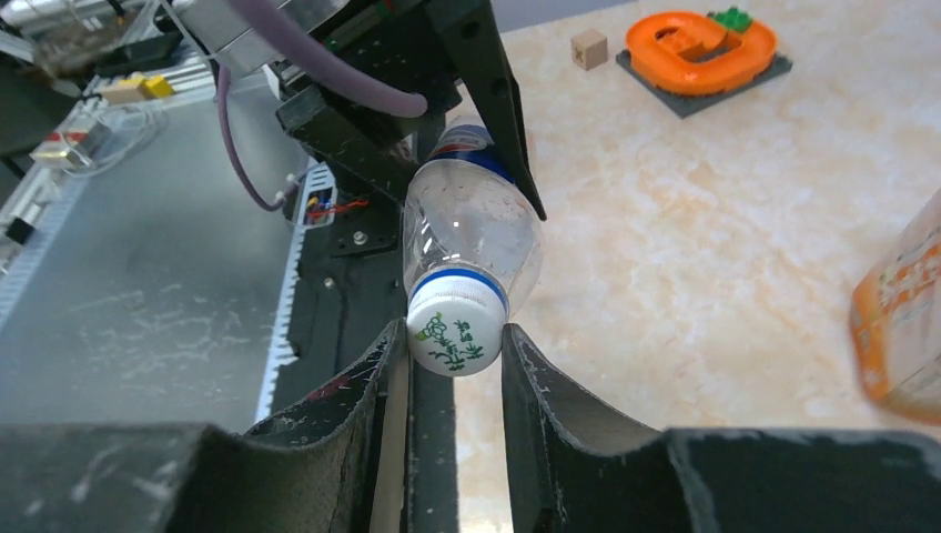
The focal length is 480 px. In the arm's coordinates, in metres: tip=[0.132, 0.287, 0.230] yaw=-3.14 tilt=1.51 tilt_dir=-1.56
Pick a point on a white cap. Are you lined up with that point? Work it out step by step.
White cap: at (458, 315)
Going straight down, the gripper lands at: (458, 335)
Error right in the image ≈ 0.004 m
Error up in the image ≈ -0.002 m
Image right, in the arm's axes = (cos(yaw), sin(yaw)) = (cos(-3.14), sin(-3.14)) = (-1.000, -0.002)
Image up, in the arm's axes = (-sin(yaw), cos(yaw)) = (0.002, -1.000)
Move = error right × image right + error up × image up = 0.004 × (-1.000, -0.002) + (-0.002) × (0.002, -1.000) = (-0.004, 0.002) m
New position = tip + move = (0.132, 0.287) + (-0.004, 0.002) = (0.128, 0.289) m
Distance to move = √((-0.004)² + 0.002²) = 0.004 m
Lined up (within 0.02 m)? 0.004 < 0.02, so yes
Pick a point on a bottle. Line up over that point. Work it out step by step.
Bottle: at (472, 249)
Going straight down, the gripper lands at: (458, 335)
Error right in the image ≈ 0.004 m
Error up in the image ≈ 0.037 m
Image right, in the arm's axes = (cos(yaw), sin(yaw)) = (cos(-3.14), sin(-3.14)) = (-1.000, -0.002)
Image up, in the arm's axes = (-sin(yaw), cos(yaw)) = (0.002, -1.000)
Move = error right × image right + error up × image up = 0.004 × (-1.000, -0.002) + 0.037 × (0.002, -1.000) = (-0.004, -0.037) m
New position = tip + move = (0.132, 0.287) + (-0.004, -0.037) = (0.128, 0.250) m
Distance to move = √((-0.004)² + (-0.037)²) = 0.037 m
Lined up before moving (within 0.02 m)? 0.037 ≥ 0.02, so no
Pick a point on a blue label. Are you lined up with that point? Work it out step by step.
Blue label: at (465, 144)
Going straight down, the gripper lands at: (458, 335)
Error right in the image ≈ -0.002 m
Error up in the image ≈ 0.119 m
Image right, in the arm's axes = (cos(yaw), sin(yaw)) = (cos(-3.14), sin(-3.14)) = (-1.000, -0.002)
Image up, in the arm's axes = (-sin(yaw), cos(yaw)) = (0.002, -1.000)
Move = error right × image right + error up × image up = -0.002 × (-1.000, -0.002) + 0.119 × (0.002, -1.000) = (0.002, -0.119) m
New position = tip + move = (0.132, 0.287) + (0.002, -0.119) = (0.134, 0.168) m
Distance to move = √(0.002² + (-0.119)²) = 0.119 m
Lined up (within 0.02 m)? 0.119 ≥ 0.02, so no
